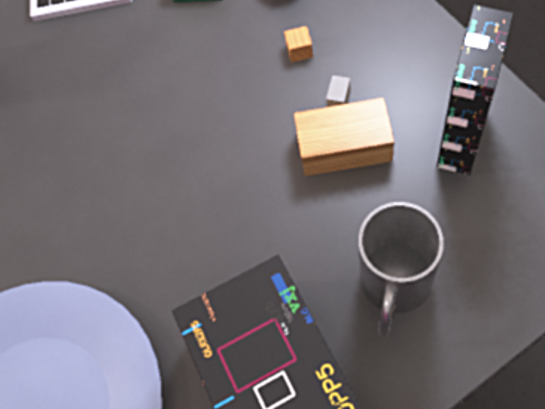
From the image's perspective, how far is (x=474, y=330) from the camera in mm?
695

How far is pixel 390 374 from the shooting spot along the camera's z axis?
0.689 m

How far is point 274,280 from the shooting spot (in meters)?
0.650

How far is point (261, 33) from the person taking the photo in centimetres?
87.0

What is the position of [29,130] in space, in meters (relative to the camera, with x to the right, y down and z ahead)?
(-0.292, -0.090, 0.853)

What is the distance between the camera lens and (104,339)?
728 mm

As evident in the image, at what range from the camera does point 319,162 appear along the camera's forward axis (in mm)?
758

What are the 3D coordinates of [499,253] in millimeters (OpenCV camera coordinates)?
(235, 51, 722)

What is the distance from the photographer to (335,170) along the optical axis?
78.0cm

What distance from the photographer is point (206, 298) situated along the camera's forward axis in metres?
0.651

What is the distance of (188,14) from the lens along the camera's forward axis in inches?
35.29

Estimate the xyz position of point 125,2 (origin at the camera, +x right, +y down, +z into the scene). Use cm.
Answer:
(-19.3, -26.6, 91.2)
